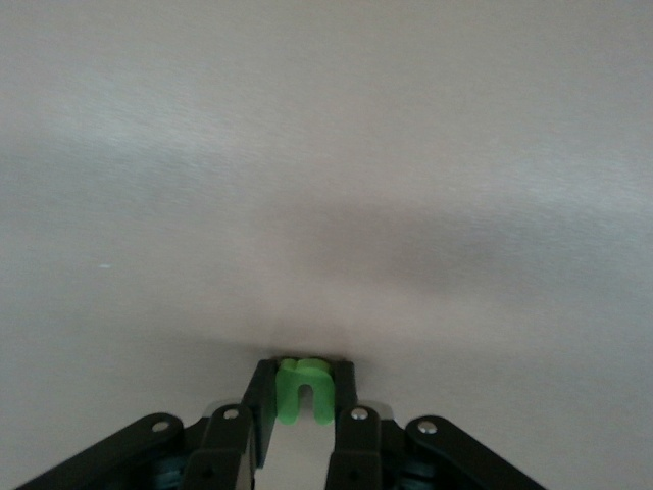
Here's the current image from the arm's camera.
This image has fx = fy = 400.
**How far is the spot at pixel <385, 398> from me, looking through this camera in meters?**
0.162 m

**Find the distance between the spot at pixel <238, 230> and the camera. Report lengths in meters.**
0.155 m

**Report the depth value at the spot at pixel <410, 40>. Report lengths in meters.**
0.143 m

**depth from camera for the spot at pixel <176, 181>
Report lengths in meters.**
0.154 m

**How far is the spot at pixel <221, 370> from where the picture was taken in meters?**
0.164 m

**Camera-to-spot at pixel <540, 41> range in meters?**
0.140 m

